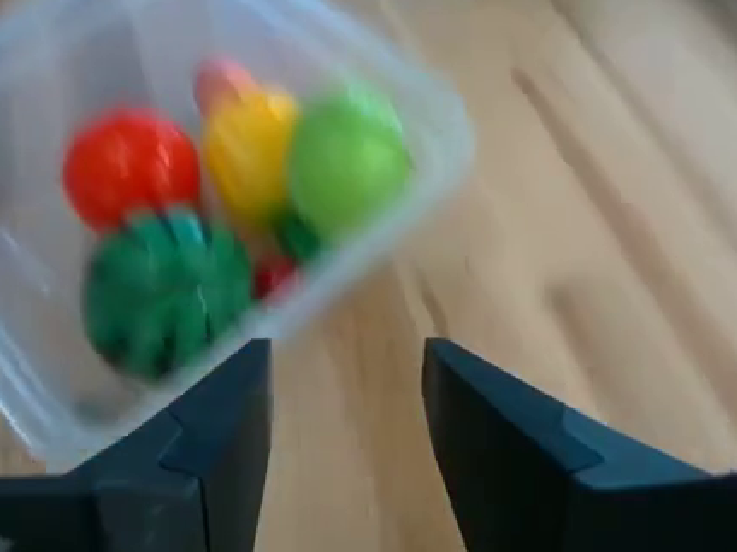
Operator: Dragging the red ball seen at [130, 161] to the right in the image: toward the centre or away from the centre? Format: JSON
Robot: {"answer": "toward the centre"}
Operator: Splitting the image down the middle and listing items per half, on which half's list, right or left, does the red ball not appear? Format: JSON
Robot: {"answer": "right"}
